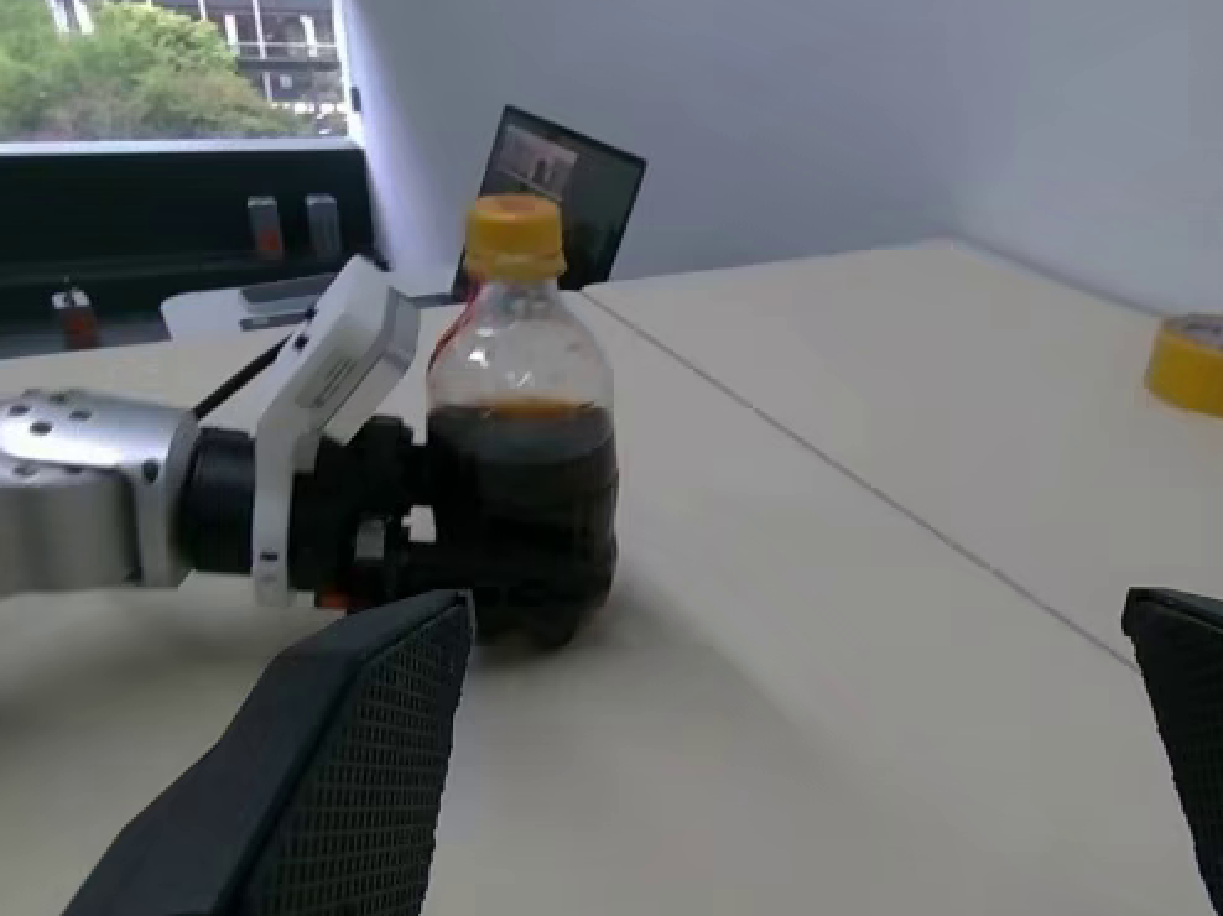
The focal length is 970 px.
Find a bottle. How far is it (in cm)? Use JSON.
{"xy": [518, 377], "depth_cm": 31.3}
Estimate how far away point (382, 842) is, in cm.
7.7
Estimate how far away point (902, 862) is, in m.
0.283
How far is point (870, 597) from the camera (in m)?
0.394
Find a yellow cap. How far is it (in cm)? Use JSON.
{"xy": [511, 229], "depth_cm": 29.6}
